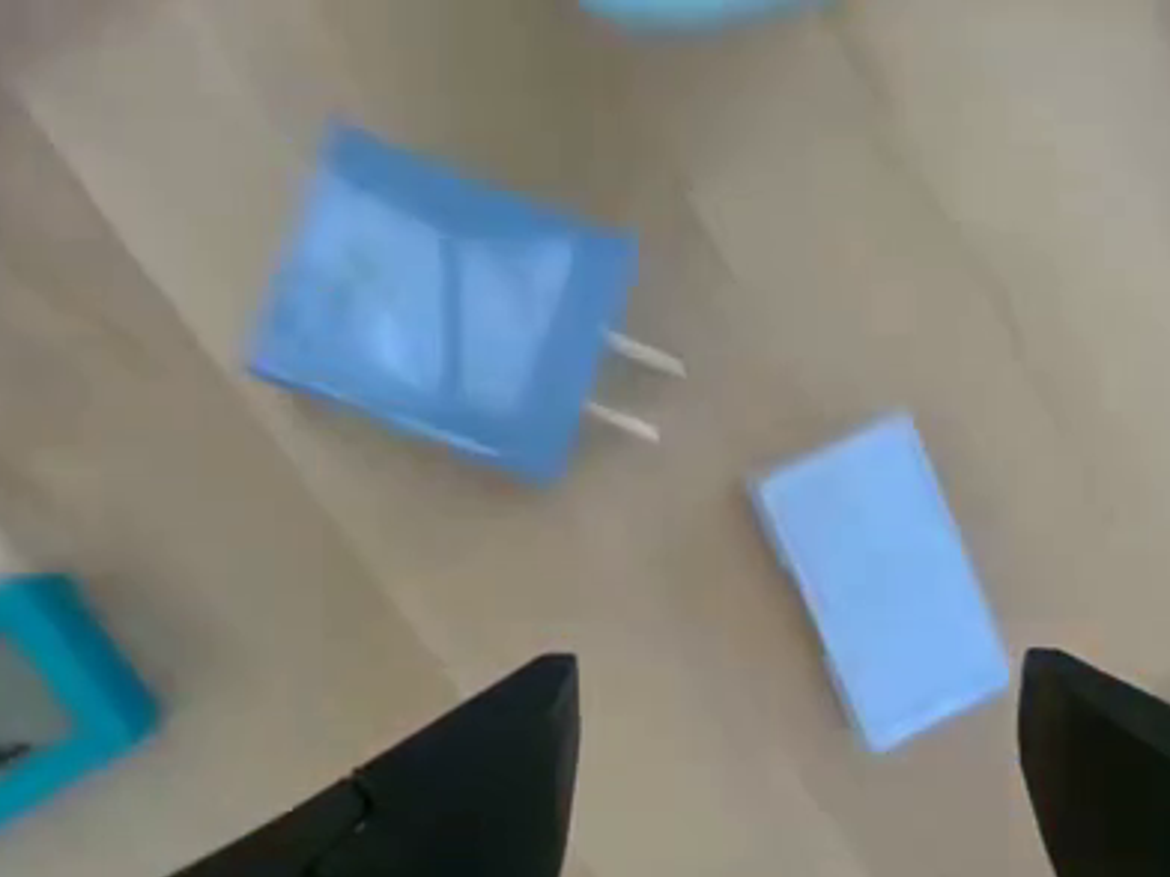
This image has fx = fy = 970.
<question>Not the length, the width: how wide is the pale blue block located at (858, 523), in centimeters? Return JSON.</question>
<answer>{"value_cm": 3.4}</answer>
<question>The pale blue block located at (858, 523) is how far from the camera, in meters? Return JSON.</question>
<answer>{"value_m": 0.194}</answer>
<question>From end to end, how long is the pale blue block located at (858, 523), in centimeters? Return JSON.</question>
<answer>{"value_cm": 6.1}</answer>
